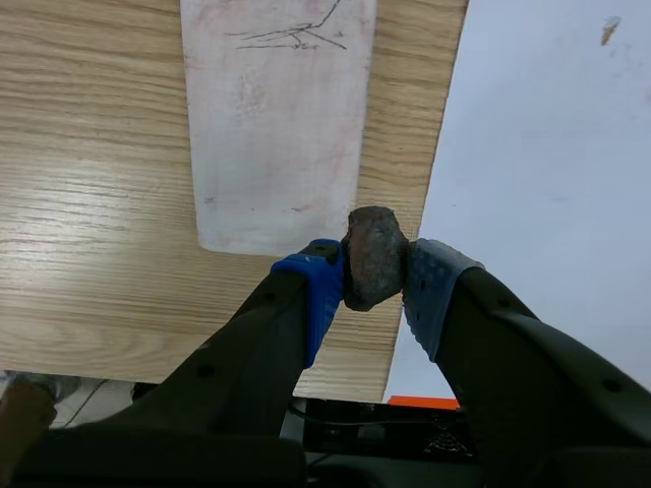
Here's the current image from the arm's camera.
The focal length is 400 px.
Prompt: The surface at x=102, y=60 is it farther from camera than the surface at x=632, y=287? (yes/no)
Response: No

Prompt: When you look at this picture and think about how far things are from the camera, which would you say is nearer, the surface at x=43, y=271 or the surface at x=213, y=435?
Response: The surface at x=213, y=435

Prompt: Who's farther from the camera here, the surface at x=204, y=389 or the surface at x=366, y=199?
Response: The surface at x=366, y=199

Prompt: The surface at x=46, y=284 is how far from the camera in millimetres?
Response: Roughly 186 mm

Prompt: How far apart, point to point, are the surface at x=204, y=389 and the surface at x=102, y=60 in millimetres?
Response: Roughly 134 mm

